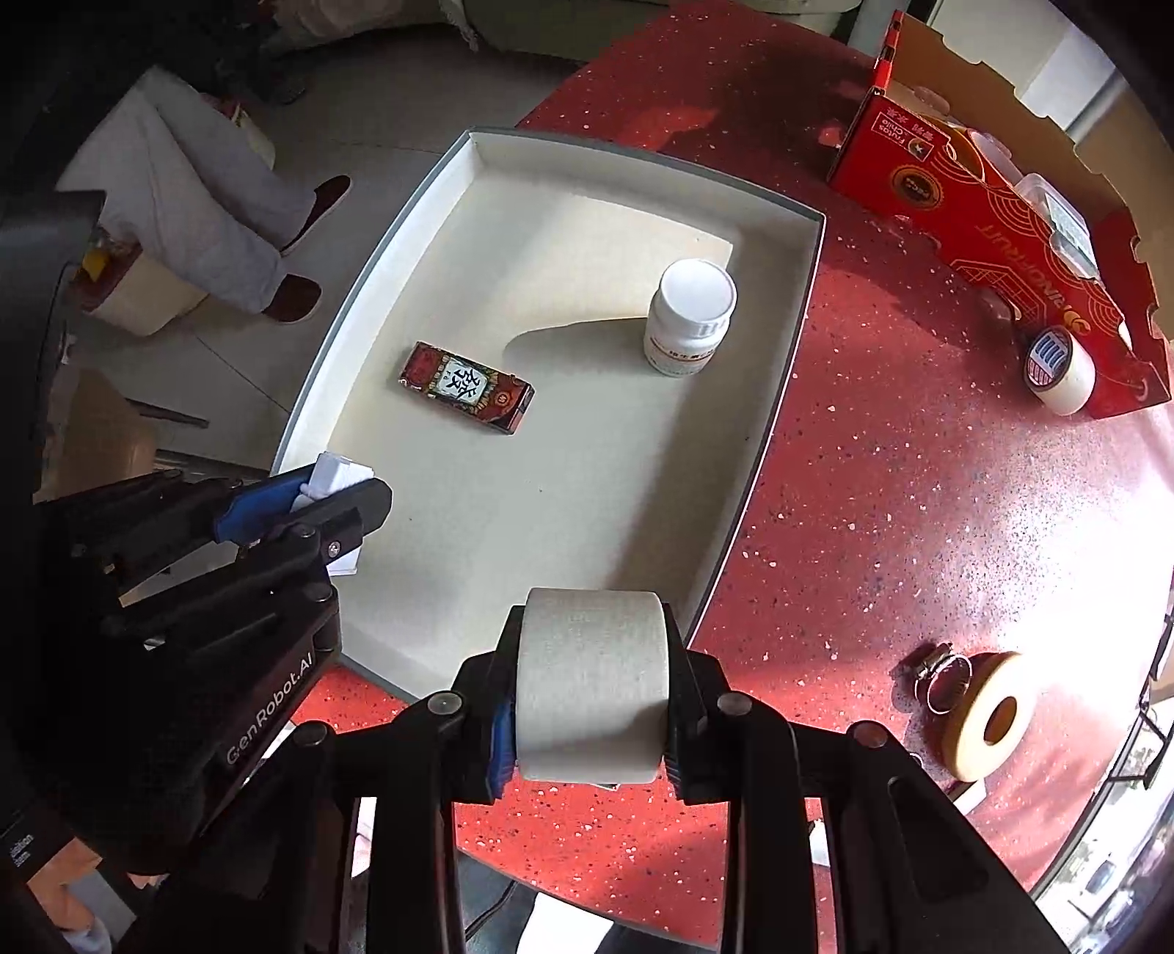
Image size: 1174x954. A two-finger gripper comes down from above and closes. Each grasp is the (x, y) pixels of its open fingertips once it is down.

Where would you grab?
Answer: [[445, 431], [489, 349]]

